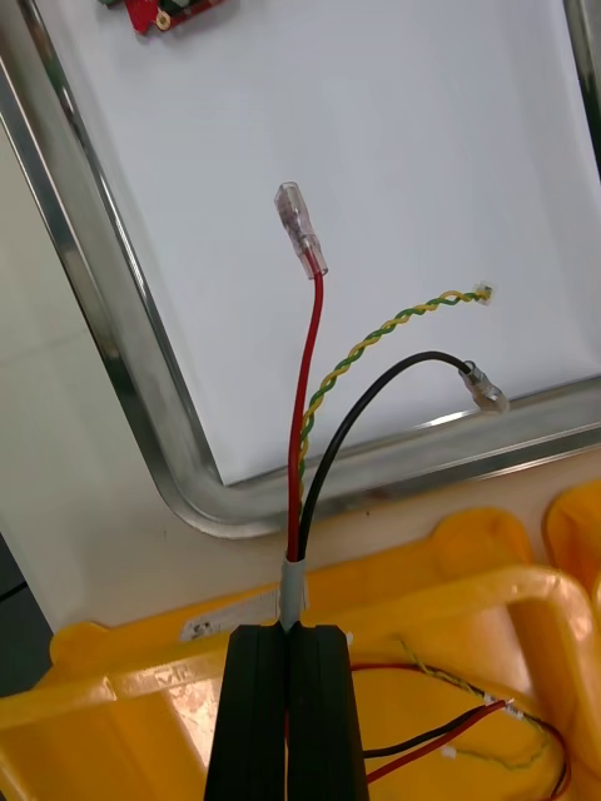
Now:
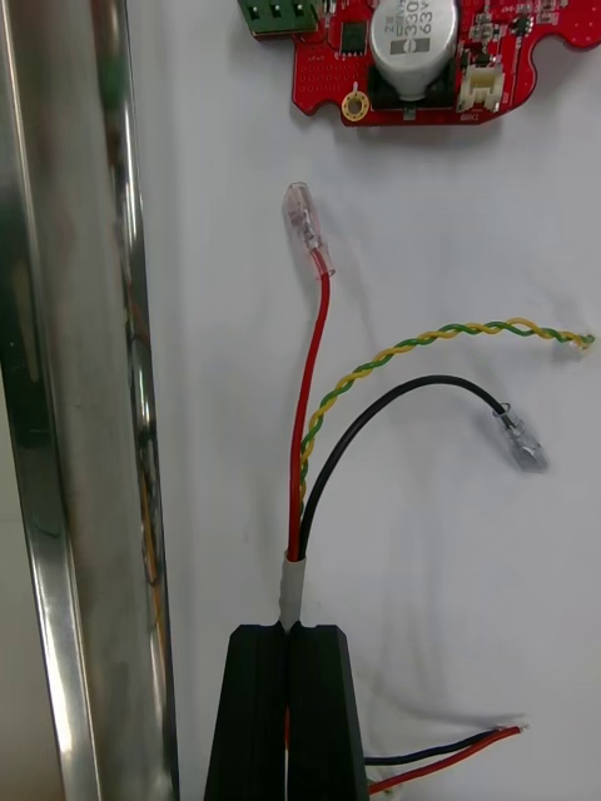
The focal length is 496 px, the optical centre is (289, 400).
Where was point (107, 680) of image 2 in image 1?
[143, 378]
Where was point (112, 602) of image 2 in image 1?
[132, 334]
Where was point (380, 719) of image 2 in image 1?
[314, 375]
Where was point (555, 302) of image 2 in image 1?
[304, 82]
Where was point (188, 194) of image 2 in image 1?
[103, 103]
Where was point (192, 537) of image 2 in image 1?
[170, 299]
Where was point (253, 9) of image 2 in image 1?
out of view
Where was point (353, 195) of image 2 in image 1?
[183, 69]
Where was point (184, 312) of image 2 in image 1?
[122, 167]
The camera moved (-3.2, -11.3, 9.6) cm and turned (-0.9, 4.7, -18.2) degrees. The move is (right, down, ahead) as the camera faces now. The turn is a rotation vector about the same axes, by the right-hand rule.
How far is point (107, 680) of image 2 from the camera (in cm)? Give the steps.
In image 1: (143, 378)
Lens distortion: small
Corrected for the turn = (143, 378) rotated by (0.9, -4.7, 18.2) degrees = (114, 317)
Shift in y = 317 - 680 = -363 px
Pixels from centre = 317 - 400 = -83 px
Depth = (focal length * move down - pixels from centre * move ahead) / shift = (496 * (-11.3) - (-83) * 9.6) / (-363) = (-5604.8 - (-796.8)) / (-363) = -4808 / (-363) = 13.2 cm
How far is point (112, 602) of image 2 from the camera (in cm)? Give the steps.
In image 1: (132, 334)
Lens distortion: small
Corrected for the turn = (132, 334) rotated by (0.9, -4.7, 18.2) degrees = (117, 270)
Shift in y = 270 - 602 = -332 px
Pixels from centre = 270 - 400 = -130 px
Depth = (focal length * move down - pixels from centre * move ahead) / shift = (496 * (-11.3) - (-130) * 9.6) / (-332) = (-5604.8 - (-1248)) / (-332) = -4356.8 / (-332) = 13.1 cm
